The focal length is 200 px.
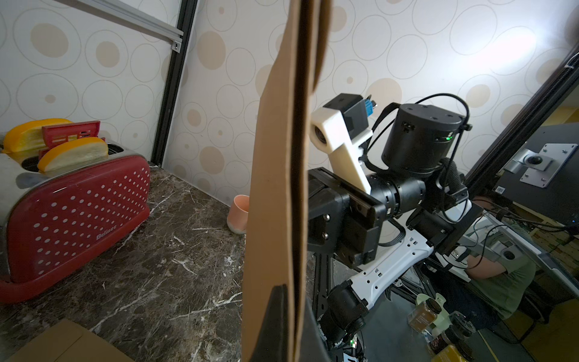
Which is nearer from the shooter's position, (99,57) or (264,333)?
(264,333)

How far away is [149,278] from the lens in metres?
0.436

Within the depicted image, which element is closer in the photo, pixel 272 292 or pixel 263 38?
pixel 272 292

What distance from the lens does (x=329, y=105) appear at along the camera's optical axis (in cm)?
18.3

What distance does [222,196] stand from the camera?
0.836 m

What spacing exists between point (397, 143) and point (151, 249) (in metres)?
0.561

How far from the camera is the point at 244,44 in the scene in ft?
2.130

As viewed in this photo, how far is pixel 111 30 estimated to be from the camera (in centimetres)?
48.8

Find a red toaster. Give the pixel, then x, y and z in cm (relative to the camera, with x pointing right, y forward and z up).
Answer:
(74, 213), at (-35.2, 33.5, -5.0)

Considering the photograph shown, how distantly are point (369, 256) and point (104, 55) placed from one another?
710 millimetres

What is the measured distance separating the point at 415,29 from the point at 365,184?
599 mm

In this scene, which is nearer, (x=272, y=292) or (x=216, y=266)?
(x=272, y=292)

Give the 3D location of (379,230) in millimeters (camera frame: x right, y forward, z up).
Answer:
(86, 188, -43)

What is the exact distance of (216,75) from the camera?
69.6 cm

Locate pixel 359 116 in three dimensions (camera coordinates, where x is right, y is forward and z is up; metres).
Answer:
(0.062, 0.173, 0.052)

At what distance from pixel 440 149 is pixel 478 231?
29.52 inches

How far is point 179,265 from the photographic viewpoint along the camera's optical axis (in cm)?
49.0

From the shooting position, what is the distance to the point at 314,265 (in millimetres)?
710
